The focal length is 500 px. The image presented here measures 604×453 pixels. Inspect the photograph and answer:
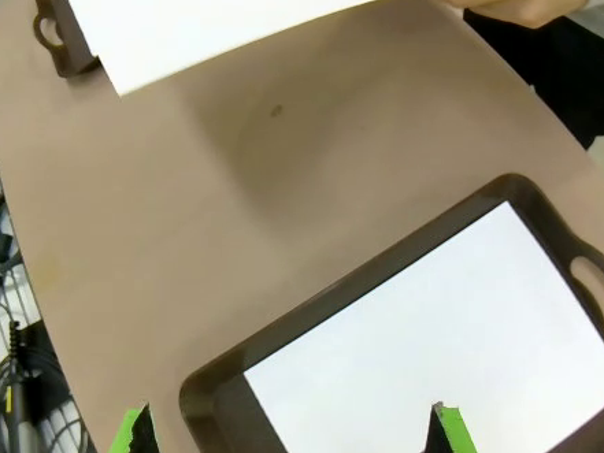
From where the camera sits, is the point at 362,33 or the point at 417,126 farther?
the point at 362,33

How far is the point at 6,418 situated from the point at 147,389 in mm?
377

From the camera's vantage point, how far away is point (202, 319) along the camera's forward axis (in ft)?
1.572

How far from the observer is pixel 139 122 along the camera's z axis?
570 millimetres

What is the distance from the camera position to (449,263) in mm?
436

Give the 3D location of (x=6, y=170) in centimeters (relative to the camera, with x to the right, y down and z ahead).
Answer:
(-41.3, -8.7, 60.7)

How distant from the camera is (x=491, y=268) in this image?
0.426 metres

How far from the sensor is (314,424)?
0.418 m

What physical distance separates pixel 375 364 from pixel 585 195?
0.265m

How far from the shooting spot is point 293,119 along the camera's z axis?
523mm

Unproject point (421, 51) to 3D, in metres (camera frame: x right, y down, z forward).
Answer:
(0.132, -0.196, 0.517)

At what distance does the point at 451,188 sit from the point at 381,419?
0.227 metres

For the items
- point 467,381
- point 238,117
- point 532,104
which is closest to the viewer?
point 467,381

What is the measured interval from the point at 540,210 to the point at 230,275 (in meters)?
0.304

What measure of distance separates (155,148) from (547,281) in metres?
0.439

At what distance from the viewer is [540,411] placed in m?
0.378

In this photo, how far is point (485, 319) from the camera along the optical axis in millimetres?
414

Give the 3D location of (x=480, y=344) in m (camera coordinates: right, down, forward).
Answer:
(0.158, 0.102, 0.409)

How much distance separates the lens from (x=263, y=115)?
53.3 centimetres

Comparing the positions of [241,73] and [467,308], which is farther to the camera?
[241,73]

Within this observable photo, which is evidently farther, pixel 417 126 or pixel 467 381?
pixel 417 126

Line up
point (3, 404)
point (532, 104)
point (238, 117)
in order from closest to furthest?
point (532, 104), point (238, 117), point (3, 404)

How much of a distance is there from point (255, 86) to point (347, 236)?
20.7 centimetres
